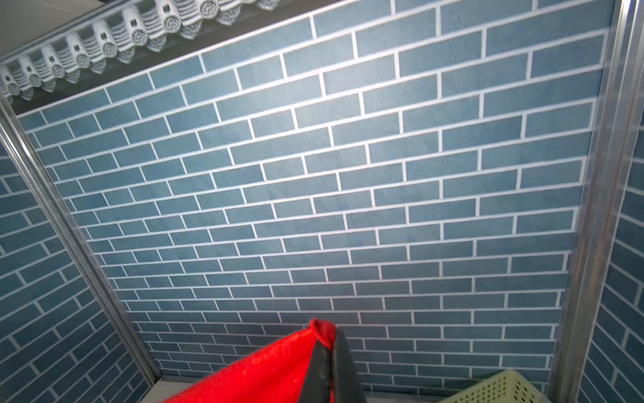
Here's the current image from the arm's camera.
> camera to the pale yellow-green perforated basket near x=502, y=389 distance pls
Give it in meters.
The distance between the lens and the pale yellow-green perforated basket near x=502, y=389 is 0.531 m.
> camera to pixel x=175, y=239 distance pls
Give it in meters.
The distance between the lens and pixel x=175, y=239 is 0.580 m.
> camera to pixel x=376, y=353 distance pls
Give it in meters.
The distance between the lens and pixel x=376, y=353 is 0.586 m.
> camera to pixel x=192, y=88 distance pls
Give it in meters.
The distance between the lens and pixel x=192, y=88 is 0.435 m.
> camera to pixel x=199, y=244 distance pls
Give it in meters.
The distance between the lens and pixel x=199, y=244 is 0.572 m.
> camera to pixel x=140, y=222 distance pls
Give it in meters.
The distance between the lens and pixel x=140, y=222 is 0.581 m.
